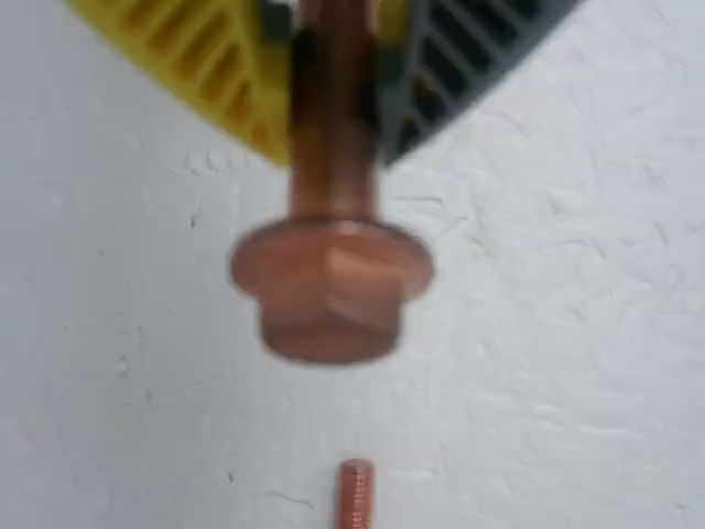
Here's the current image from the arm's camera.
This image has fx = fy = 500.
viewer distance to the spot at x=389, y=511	9.3 in
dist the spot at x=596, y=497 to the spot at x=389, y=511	3.8 in
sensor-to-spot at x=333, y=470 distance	9.5 in
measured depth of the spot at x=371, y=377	9.8 in
